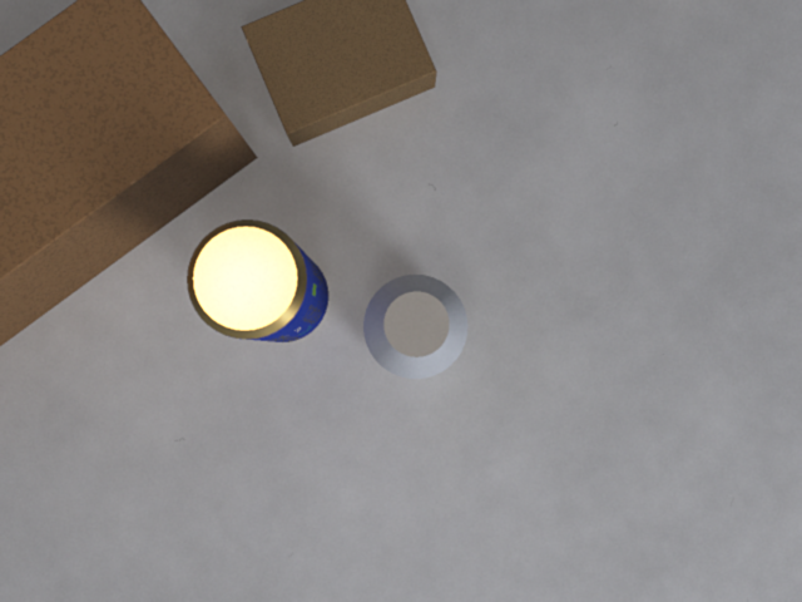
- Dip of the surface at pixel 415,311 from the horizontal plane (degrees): 0
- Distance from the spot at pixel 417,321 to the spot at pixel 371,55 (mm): 172
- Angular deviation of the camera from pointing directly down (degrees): 3
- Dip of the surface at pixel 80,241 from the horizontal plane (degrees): 90
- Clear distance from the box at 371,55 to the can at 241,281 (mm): 61
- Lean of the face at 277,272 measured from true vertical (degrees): 90
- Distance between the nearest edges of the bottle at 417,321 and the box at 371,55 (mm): 100
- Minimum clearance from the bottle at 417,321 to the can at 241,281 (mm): 25
